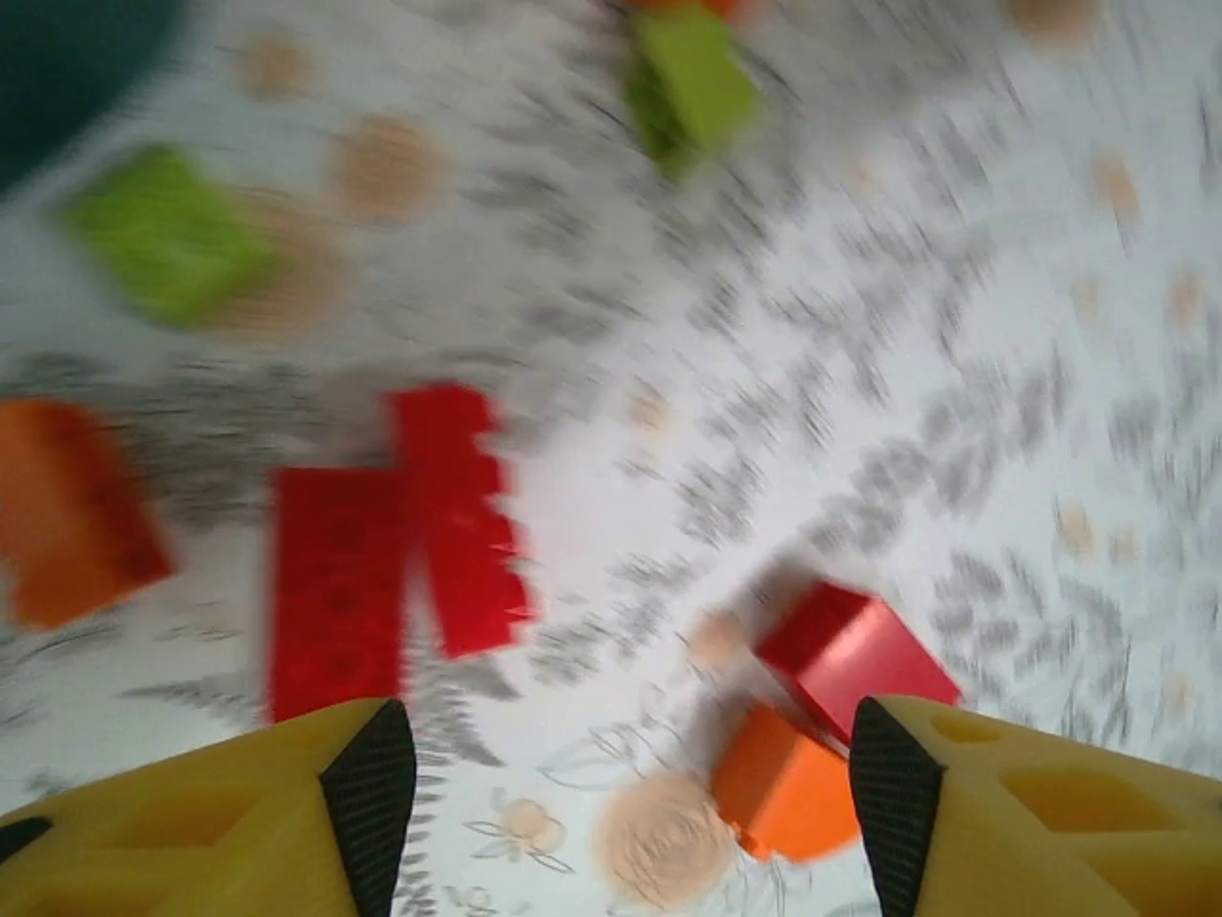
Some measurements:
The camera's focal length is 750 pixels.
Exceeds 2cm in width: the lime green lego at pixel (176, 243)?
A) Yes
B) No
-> A
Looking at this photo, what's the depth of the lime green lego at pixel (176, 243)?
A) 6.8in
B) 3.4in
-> A
